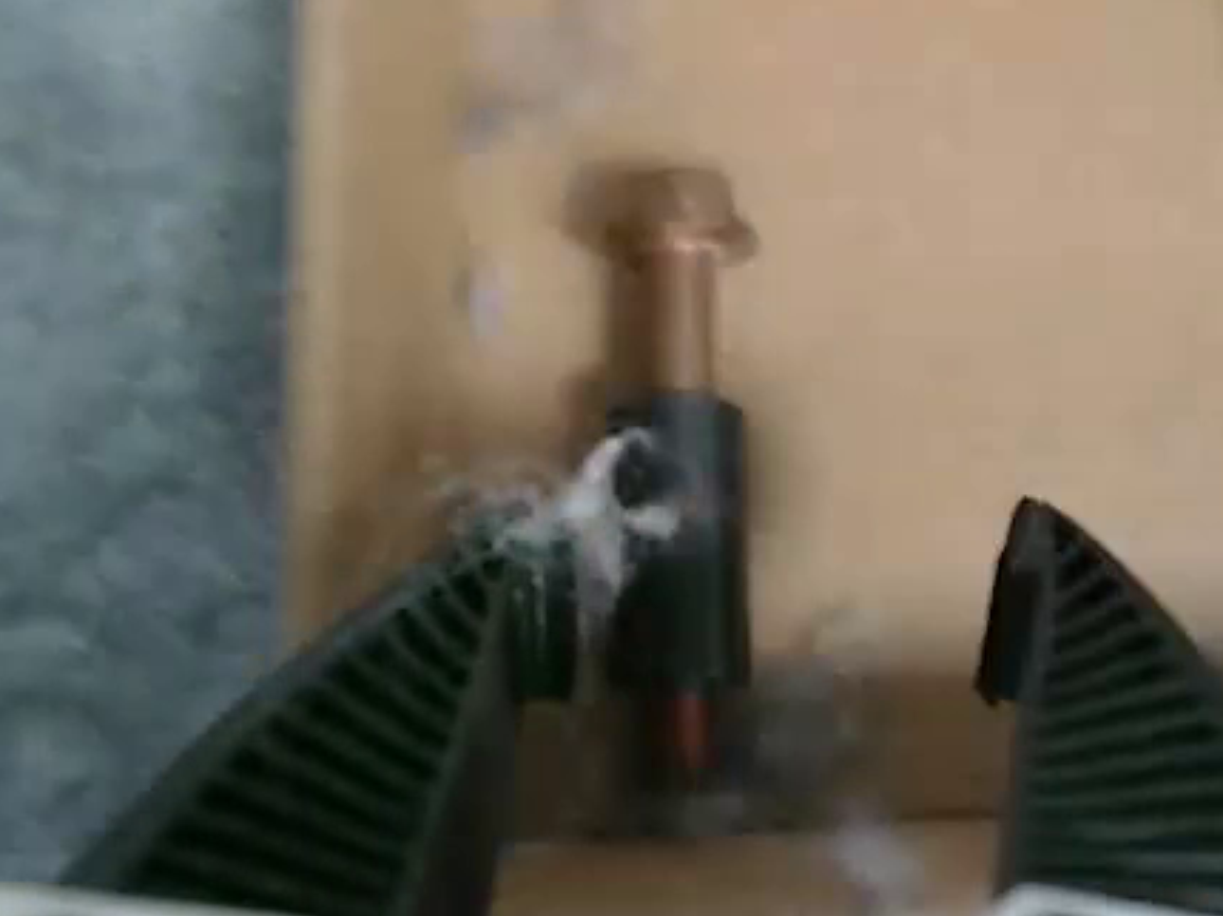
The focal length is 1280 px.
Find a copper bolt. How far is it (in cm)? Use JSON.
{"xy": [681, 231], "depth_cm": 17.8}
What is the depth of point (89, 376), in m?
0.191
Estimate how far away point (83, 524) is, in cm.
18.3
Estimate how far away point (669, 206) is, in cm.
17.8
